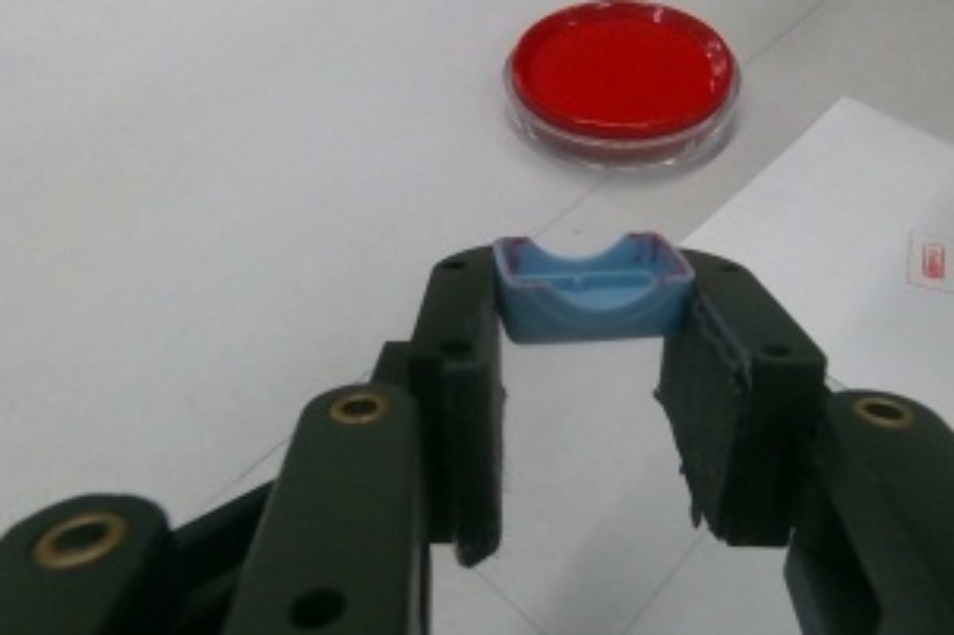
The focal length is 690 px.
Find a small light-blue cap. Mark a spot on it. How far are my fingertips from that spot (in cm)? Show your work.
Where the fingertips would meet: pixel (567, 343), depth ≈ 10.8 cm
Small light-blue cap: pixel (595, 289), depth ≈ 8.2 cm
Ahead = object depth − fingertip depth = 8.2 − 10.8 = -2.6 cm
Right of the fingertips ≈ 0.2 cm
Down from the fingertips ≈ -0.5 cm
Straight-line distance = √(ahead² + right² + down²) = √((-2.6)² + 0.2² + (-0.5)²) = 2.7 cm
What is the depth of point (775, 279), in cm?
19.8
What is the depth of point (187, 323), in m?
0.195
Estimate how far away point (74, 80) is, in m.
0.262
